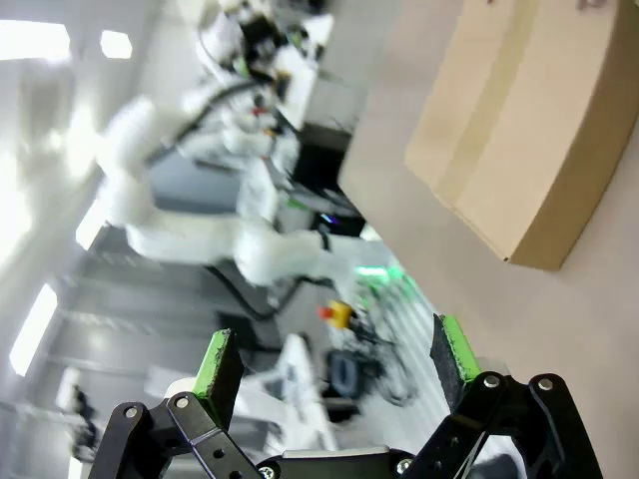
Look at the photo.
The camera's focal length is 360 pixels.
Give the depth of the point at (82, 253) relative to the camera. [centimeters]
Approximately 412 centimeters.
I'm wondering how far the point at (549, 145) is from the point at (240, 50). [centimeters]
About 54 centimeters apart.
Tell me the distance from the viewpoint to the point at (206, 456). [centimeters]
I'd estimate 8 centimeters.
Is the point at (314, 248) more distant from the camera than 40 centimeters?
Yep.
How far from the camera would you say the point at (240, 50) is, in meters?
The depth is 0.59 meters.
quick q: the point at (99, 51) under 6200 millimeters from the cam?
Yep.
